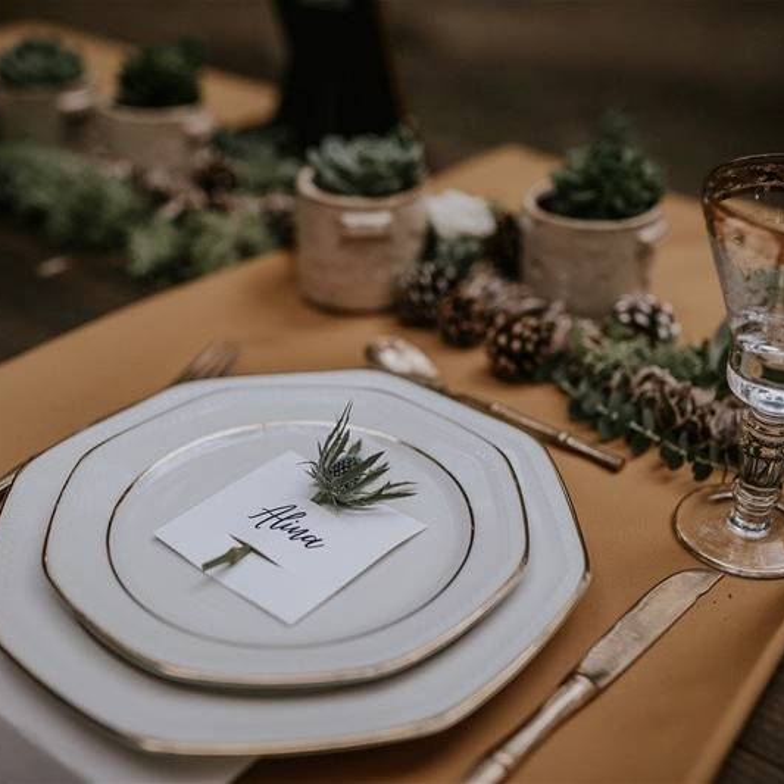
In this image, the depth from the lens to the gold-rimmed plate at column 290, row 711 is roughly 0.50 meters.
